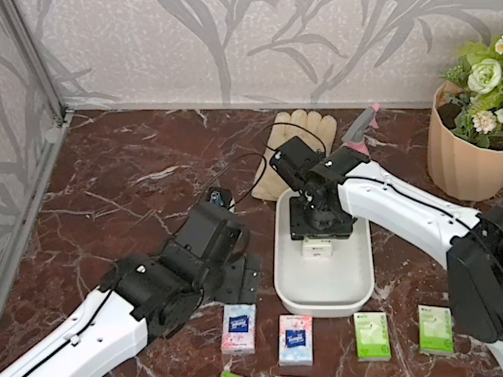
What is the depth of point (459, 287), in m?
0.574
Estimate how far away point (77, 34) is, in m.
1.116
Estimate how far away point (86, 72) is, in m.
1.194
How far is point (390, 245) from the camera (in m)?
1.010
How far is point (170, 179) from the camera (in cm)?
110.9
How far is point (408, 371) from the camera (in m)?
0.862
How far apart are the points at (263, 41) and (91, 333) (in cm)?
76.8
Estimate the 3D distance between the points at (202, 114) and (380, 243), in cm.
49.5
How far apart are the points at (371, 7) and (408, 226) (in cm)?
58.7
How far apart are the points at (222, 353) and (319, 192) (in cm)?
34.4
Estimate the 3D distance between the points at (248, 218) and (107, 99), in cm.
47.1
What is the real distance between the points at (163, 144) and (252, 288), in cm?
53.1
